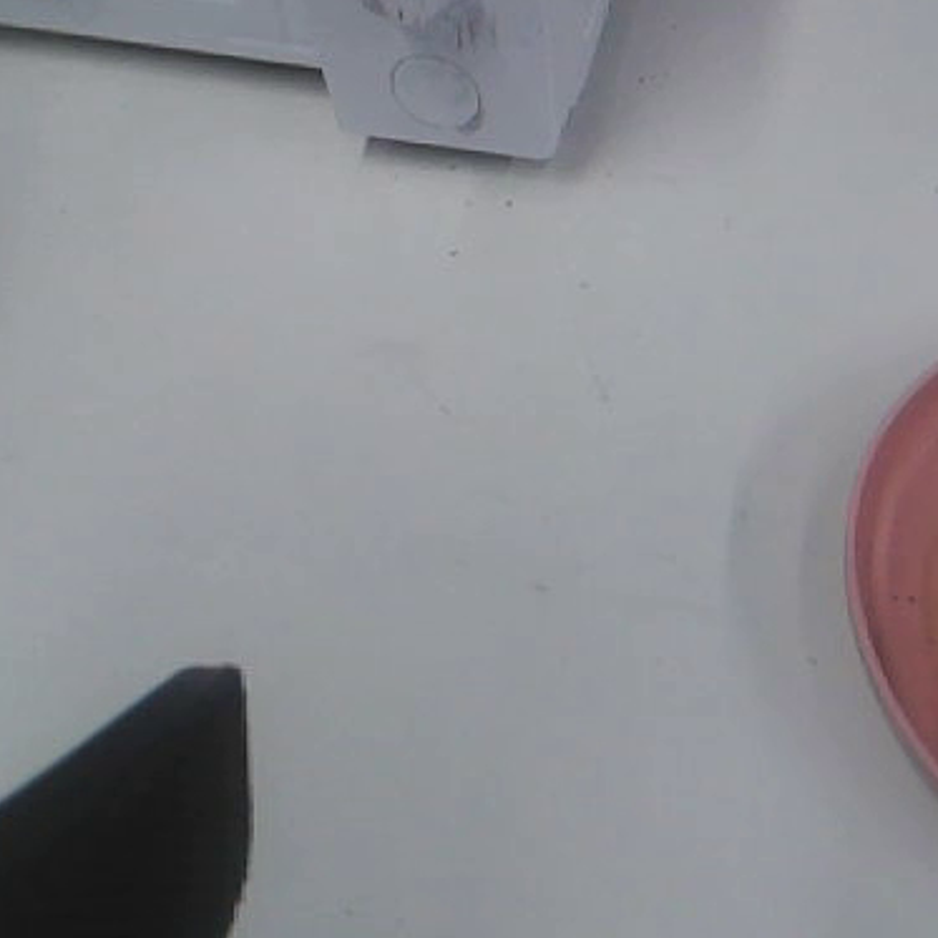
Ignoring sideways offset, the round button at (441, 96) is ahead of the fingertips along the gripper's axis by 40.6cm.
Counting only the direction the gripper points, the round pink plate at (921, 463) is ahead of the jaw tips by 29.5cm.
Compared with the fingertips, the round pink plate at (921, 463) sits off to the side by 11.1cm to the right.
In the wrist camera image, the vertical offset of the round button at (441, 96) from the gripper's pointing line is 1.7cm up.
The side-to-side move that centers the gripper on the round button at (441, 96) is 6.0cm to the left.
